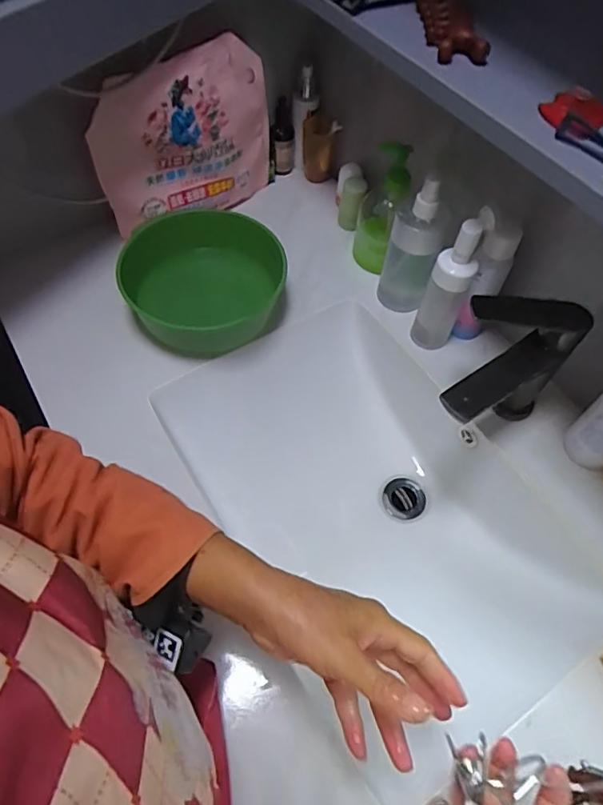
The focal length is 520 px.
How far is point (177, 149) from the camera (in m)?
0.678
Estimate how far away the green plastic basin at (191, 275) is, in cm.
66.2
